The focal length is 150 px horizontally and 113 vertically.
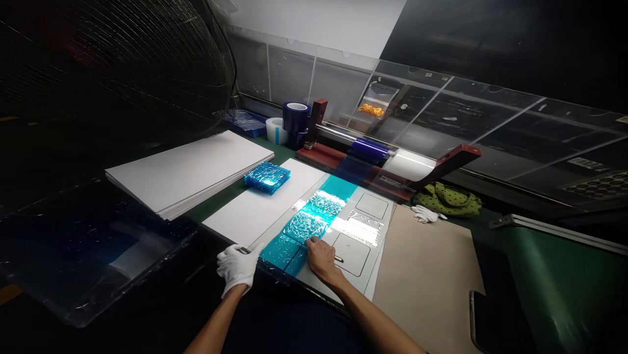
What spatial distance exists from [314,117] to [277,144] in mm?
321

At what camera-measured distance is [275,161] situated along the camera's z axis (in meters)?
0.737

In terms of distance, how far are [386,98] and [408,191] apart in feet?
1.597

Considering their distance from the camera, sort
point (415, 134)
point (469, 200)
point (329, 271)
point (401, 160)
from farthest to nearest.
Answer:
point (469, 200)
point (415, 134)
point (401, 160)
point (329, 271)

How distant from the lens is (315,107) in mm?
545

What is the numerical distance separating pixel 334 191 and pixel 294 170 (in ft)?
0.732

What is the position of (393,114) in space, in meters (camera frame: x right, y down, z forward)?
(0.307, -0.309, 0.567)

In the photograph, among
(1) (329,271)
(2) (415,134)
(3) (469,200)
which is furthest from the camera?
(3) (469,200)

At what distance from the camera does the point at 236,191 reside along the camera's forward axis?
59.9 centimetres

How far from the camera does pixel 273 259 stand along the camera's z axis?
1.416 feet

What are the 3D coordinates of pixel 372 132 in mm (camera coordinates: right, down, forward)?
(272, -262, 679)

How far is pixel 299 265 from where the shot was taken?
0.436m

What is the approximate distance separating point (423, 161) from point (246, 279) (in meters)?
0.686

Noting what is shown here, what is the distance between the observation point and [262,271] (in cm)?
40.9

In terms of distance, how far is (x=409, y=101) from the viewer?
51.0 cm

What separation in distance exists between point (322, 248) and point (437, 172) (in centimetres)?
50.4

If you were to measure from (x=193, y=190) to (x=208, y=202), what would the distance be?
0.877 ft

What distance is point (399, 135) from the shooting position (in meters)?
0.626

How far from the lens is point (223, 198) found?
0.577 m

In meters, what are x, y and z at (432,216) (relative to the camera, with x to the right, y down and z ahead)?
(0.489, 0.211, 0.614)

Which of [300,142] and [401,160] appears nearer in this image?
[401,160]

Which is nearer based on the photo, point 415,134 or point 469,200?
point 415,134
